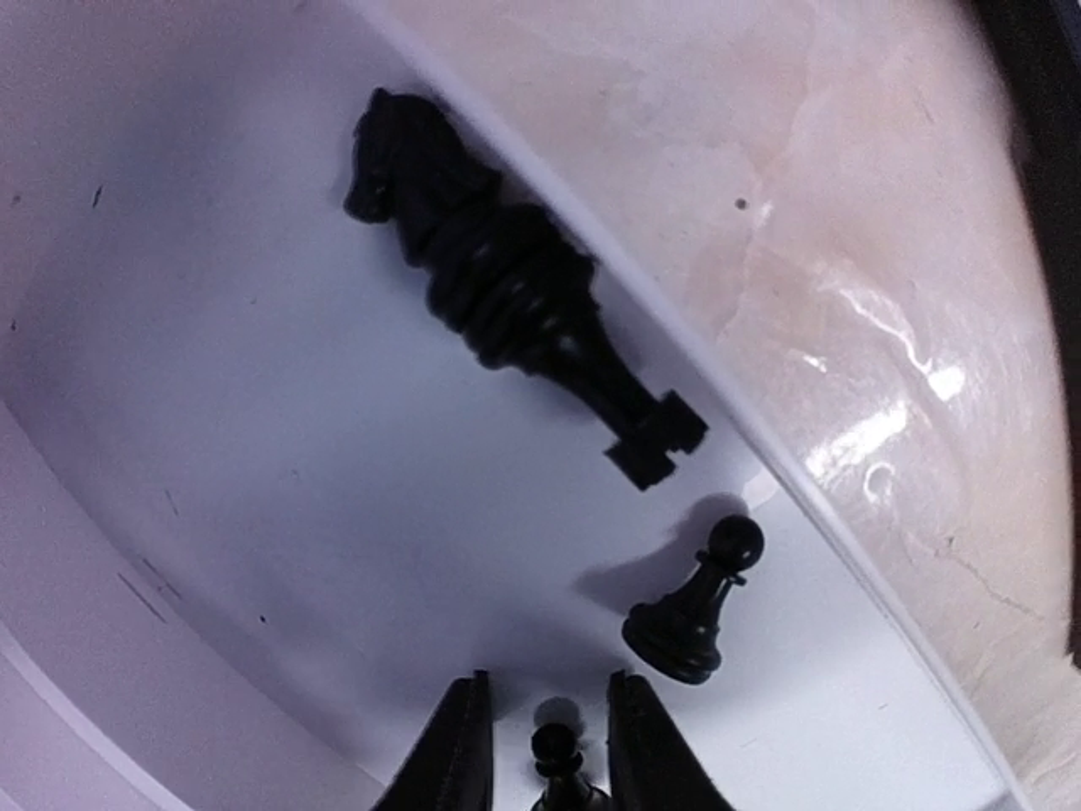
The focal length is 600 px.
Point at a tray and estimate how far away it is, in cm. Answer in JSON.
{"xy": [203, 507], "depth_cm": 8.9}
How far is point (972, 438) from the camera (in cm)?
8.2
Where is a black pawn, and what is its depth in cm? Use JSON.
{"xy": [558, 781], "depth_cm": 9.5}
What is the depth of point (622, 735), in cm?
7.5
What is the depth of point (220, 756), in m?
0.081
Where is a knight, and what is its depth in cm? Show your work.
Pixel: (404, 161)
Edge pixels: (463, 340), (566, 240)
Span in the image = sqrt((566 - 463)^2 + (340 - 240)^2) = 144 px
Real span ≈ 1.6 cm
Depth = focal length * real span / span in the image = 600 * 1.6 / 144 = 6.7 cm
